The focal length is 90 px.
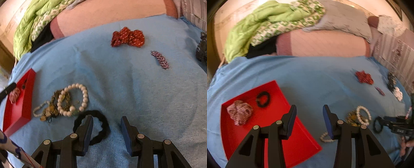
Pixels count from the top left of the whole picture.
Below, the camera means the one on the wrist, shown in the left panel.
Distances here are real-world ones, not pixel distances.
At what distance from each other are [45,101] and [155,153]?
0.810 ft

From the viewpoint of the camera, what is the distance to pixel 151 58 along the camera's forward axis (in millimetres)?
174

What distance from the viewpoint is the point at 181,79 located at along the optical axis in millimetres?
124

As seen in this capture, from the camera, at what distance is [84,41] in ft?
1.04

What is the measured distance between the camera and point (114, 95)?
0.498ft

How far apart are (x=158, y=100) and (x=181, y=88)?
5.3 centimetres

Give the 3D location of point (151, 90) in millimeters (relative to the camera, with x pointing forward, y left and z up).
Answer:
(135, -78, -9)

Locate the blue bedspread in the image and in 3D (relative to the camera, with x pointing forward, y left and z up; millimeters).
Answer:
[130, 88], at (149, -45, -8)

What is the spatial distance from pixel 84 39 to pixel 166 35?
299 millimetres

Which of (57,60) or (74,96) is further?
(57,60)

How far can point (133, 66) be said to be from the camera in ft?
0.58

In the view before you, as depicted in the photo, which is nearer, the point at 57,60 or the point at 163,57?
the point at 163,57

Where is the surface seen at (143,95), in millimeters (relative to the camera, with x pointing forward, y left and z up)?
(135, -63, -17)

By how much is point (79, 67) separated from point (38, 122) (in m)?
0.18

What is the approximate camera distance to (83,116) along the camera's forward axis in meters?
0.14

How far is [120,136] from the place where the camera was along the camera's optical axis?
4.28 inches

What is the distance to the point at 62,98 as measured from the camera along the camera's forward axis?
0.566 ft

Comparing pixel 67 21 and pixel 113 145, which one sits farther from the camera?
pixel 67 21
